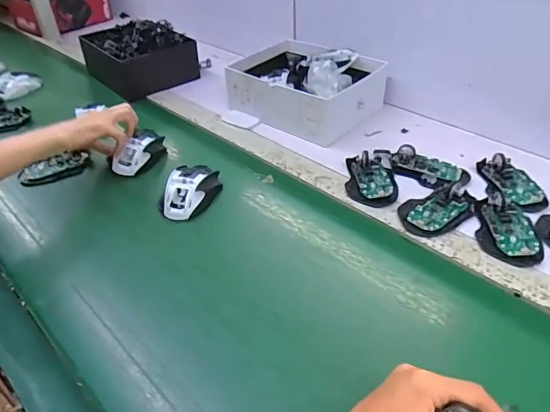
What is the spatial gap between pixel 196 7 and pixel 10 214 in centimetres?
70.1

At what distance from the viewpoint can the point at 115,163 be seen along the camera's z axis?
70.7 cm

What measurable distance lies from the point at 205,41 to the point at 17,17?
656 millimetres

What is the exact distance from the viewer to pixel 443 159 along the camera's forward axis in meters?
0.727

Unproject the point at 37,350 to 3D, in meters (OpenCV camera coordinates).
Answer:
(-0.255, 0.155, 0.468)

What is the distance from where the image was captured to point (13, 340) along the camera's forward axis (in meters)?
0.478

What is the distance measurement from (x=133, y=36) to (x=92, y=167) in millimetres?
362

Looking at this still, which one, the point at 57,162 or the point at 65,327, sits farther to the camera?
the point at 57,162

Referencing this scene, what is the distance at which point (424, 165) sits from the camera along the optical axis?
0.687m

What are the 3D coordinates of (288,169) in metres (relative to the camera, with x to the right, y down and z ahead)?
(0.021, -0.058, 0.719)

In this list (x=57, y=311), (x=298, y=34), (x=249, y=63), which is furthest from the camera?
(x=298, y=34)

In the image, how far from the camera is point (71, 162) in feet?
2.432

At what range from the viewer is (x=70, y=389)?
43.0 centimetres

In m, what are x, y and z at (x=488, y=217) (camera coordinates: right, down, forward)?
(0.277, 0.015, 0.594)

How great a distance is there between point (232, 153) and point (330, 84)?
0.205m

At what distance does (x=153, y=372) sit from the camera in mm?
448

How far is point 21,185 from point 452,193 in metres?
0.658

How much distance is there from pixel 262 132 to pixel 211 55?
0.396m

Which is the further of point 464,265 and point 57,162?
point 57,162

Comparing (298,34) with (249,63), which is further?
(298,34)

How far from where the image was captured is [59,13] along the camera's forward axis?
48.98 inches

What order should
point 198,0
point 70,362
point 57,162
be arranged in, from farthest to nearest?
point 198,0, point 57,162, point 70,362

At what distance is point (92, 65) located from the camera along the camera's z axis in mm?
1029
